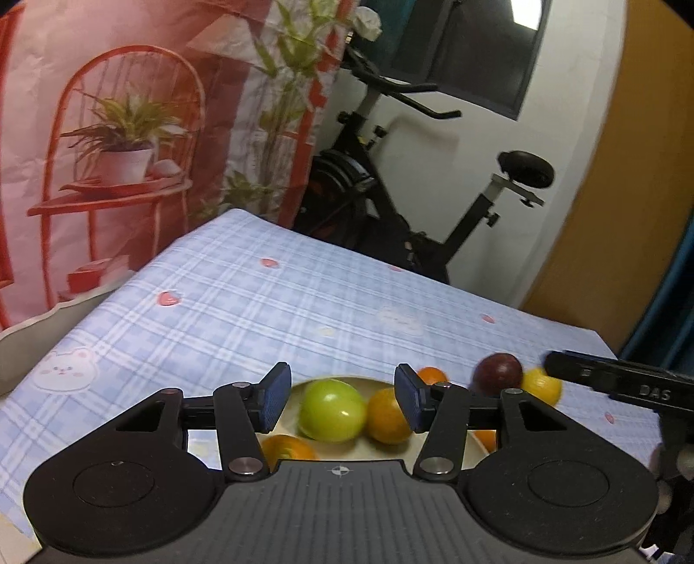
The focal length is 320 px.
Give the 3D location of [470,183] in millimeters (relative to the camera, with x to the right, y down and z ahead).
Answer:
(542, -461, 1241)

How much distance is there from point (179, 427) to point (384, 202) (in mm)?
1167

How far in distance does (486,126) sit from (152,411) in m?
1.428

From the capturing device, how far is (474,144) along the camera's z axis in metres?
1.176

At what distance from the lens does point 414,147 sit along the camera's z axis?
1310 mm

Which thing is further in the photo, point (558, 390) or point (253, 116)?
point (253, 116)

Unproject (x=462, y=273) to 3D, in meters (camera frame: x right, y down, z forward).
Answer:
(0.532, -0.088, 1.373)

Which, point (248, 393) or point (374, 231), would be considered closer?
point (248, 393)

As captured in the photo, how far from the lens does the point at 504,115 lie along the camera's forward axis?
3.530 ft

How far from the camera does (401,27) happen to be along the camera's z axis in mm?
1270

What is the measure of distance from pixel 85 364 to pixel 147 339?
0.211 feet

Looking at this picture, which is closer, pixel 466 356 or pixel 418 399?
pixel 418 399

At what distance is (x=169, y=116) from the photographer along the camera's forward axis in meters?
0.607

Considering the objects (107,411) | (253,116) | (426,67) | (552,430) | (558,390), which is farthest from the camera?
(426,67)

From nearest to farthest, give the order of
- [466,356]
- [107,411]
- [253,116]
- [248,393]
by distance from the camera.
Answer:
[248,393], [107,411], [466,356], [253,116]

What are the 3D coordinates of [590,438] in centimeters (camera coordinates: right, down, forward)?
(6.2, 3.6, 5.7)

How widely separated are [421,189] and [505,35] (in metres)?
0.907

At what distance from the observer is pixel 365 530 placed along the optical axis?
0.044m

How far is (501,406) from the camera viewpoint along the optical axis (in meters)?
0.083

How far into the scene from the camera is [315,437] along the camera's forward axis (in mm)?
206

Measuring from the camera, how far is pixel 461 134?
46.74 inches

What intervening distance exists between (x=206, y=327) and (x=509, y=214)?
128.8 cm

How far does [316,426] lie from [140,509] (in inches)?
6.61
